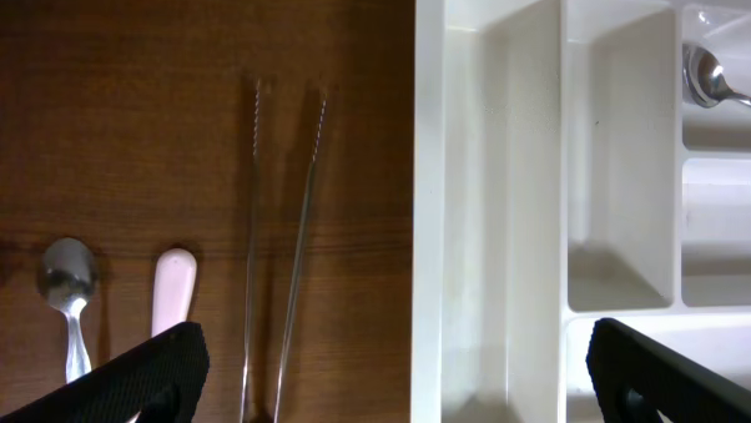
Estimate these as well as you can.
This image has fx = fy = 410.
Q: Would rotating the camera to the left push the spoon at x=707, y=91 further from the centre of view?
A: Yes.
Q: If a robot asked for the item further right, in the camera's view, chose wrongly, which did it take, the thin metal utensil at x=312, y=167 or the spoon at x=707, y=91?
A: The thin metal utensil.
